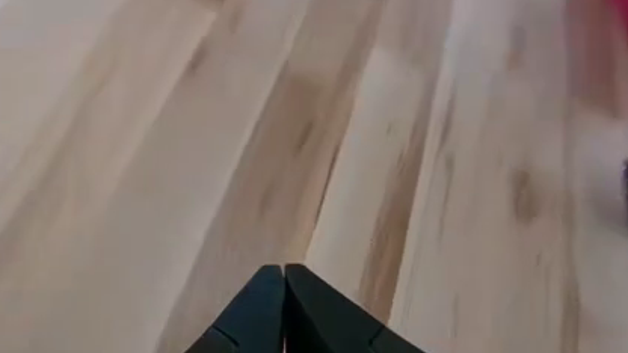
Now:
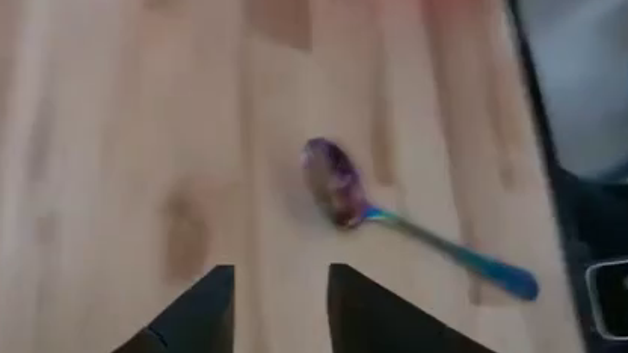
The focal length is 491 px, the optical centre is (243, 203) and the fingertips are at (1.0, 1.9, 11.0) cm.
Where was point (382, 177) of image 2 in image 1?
out of view
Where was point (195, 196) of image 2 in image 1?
[530, 175]
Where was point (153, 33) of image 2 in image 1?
[510, 82]
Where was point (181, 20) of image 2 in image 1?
[527, 80]
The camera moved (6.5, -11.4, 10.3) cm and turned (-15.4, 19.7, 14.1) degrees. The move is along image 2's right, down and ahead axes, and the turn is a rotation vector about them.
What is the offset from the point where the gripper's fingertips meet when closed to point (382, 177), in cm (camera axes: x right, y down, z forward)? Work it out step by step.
Same point in image 1: out of view, so can't triangulate
Depth ≈ 23.9 cm
Right of the camera = (x − centre x) × depth / focal length = (382 − 243) × 23.9 / 491 = 6.8 cm
Down from the camera = (y − centre y) × depth / focal length = (177 − 203) × 23.9 / 491 = -1.3 cm
From the fingertips = (right, down, depth) − fingertips = (6.8, -1.3, 23.9) − (1.0, 1.9, 11.0) = (5.8, -3.2, 12.9) cm
Between the fingers? no
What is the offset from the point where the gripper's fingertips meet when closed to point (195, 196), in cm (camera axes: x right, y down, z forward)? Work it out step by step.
Same point in image 1: (530, 175)
Lens distortion: small
Without the rotation = (530, 175) rotated by (15.4, -19.7, -14.1) degrees = (317, 3)
Shift in y = 3 − 196 = -193 px
Pixels from centre = 3 − 203 = -200 px
Depth = (focal length × move down − pixels from centre × move ahead) / shift = (491 × (-11.4) − (-200) × 10.3) / (-193) = (-5597.4 − (-2060)) / (-193) = -3537.4 / (-193) = 18.3 cm
Right of the camera = (x − centre x) × depth / focal length = (195 − 243) × 18.3 / 491 = -1.8 cm
Down from the camera = (y − centre y) × depth / focal length = (196 − 203) × 18.3 / 491 = -0.3 cm
From the fingertips = (right, down, depth) − fingertips = (-1.8, -0.3, 18.3) − (1.0, 1.9, 11.0) = (-2.8, -2.2, 7.3) cm
Between the fingers? no
